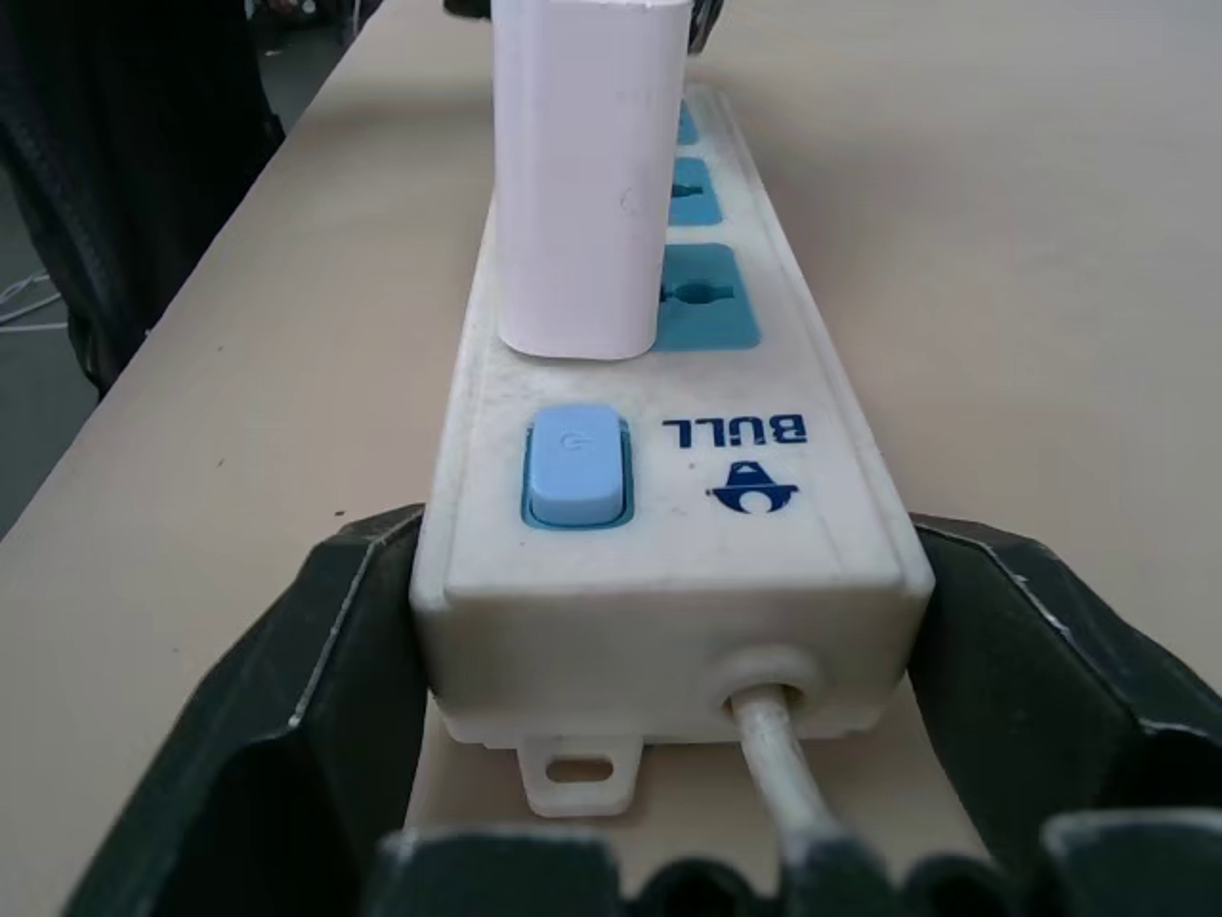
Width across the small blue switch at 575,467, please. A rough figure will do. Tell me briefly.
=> Best guess: 1 cm.
